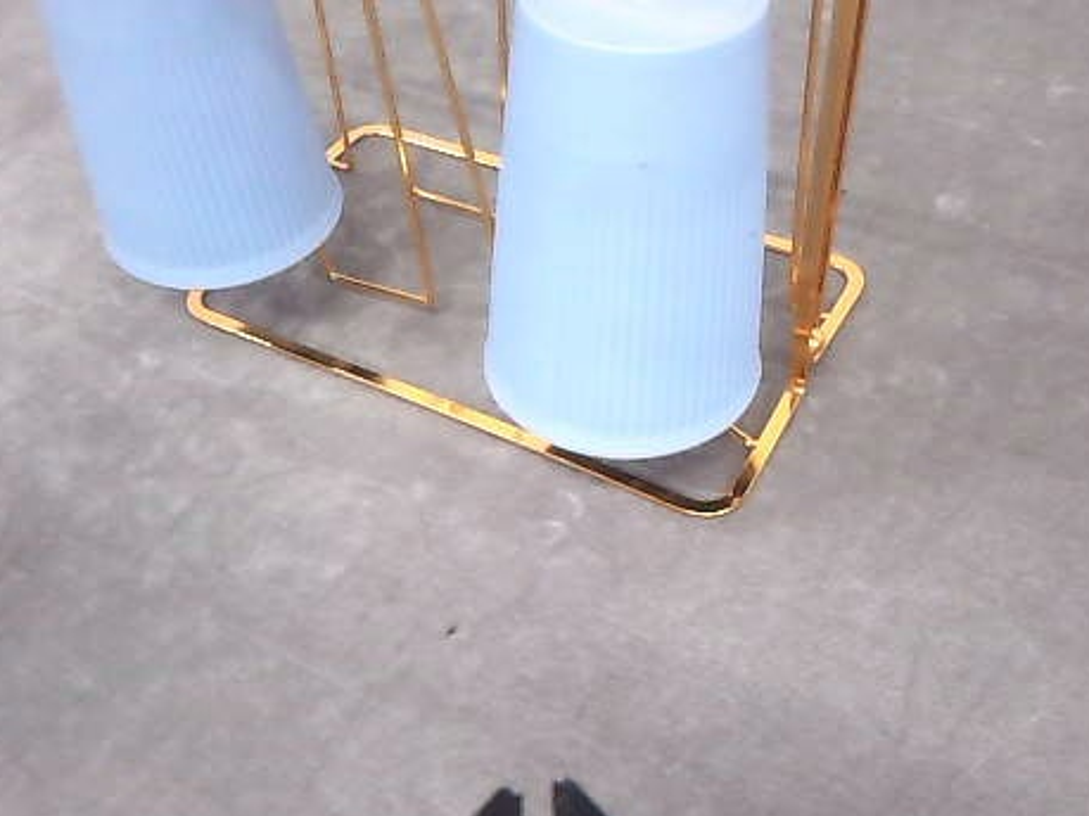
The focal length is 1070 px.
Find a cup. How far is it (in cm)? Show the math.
Position in the image: (217, 190)
Edges: (84, 158), (303, 97)
Size in the image = sqrt((303 - 84)**2 + (158 - 97)**2) = 227 px
Physical size ~ 7.0 cm
Distance from the camera = focal length * physical size / size in the image = 1070 * 7.0 / 227 = 33.0 cm
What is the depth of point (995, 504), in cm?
32.9
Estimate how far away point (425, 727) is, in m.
0.302
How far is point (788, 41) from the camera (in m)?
0.478
